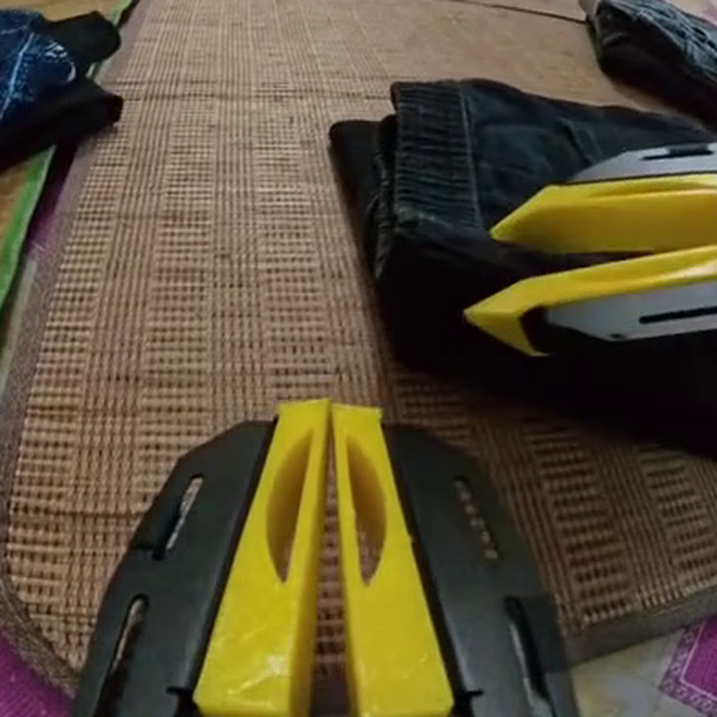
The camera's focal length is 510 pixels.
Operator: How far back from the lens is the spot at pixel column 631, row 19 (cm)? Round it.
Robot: 55 cm
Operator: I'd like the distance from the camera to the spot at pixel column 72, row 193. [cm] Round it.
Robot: 36 cm
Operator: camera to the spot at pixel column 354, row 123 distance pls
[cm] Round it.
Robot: 43 cm
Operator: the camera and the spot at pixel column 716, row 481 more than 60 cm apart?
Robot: No
